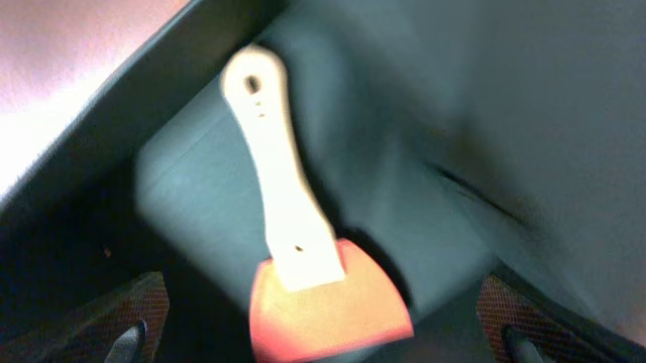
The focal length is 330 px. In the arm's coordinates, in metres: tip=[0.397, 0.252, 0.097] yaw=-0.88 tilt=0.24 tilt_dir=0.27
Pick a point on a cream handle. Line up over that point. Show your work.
Cream handle: pixel (299, 232)
Where the gripper would land: (304, 211)
Error right in the image ~ -0.003 m
Error up in the image ~ -0.013 m
Image right, in the arm's axes = (cos(yaw), sin(yaw)) = (cos(-0.88), sin(-0.88)) = (0.637, -0.771)
Image up, in the arm's axes = (-sin(yaw), cos(yaw)) = (0.771, 0.637)
Move = error right * image right + error up * image up = -0.003 * (0.637, -0.771) + (-0.013) * (0.771, 0.637) = (-0.012, -0.006) m
Goal = tip + move = (0.397, 0.252) + (-0.012, -0.006) = (0.385, 0.246) m
Distance to move = sqrt((-0.012)**2 + (-0.006)**2) = 0.013 m
Lined up already (within 0.02 m)? 0.013 < 0.02, so yes
